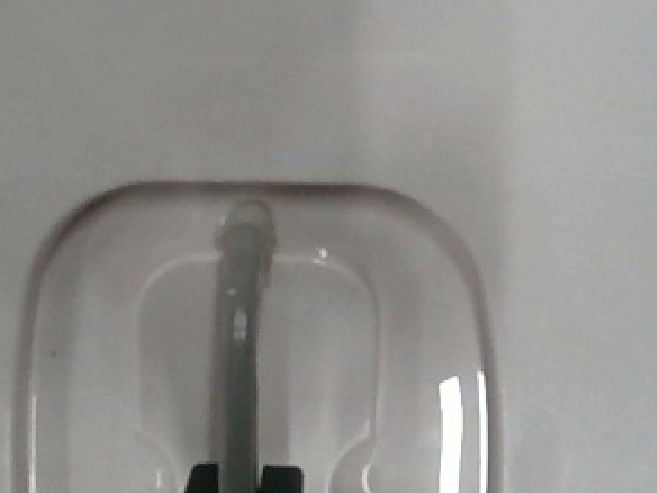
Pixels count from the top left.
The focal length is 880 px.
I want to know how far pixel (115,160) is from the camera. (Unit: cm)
It's roughly 16.5 cm from the lens.

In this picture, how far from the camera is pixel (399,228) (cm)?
Roughly 17.0 cm from the viewpoint.

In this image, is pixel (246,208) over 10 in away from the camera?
nope

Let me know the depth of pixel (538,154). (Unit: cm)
The camera is 16.5 cm from pixel (538,154).

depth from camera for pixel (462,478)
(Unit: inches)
Close to 7.1 in.

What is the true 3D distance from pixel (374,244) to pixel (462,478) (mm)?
I get 52 mm.

